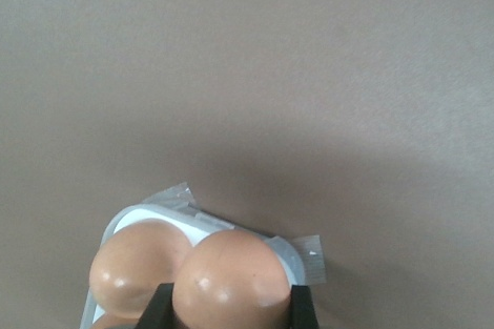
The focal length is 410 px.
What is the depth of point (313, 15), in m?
0.209
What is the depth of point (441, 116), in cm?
19.6
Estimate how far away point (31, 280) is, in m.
0.264
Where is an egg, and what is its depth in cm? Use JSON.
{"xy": [142, 256], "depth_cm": 17.8}
